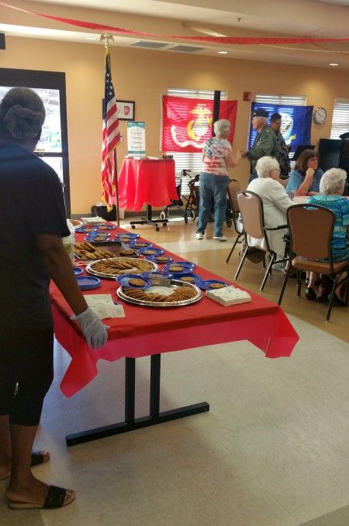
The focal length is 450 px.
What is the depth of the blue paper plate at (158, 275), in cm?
205.1
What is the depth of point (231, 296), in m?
1.80
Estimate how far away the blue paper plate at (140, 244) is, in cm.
265.0
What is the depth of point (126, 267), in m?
2.11
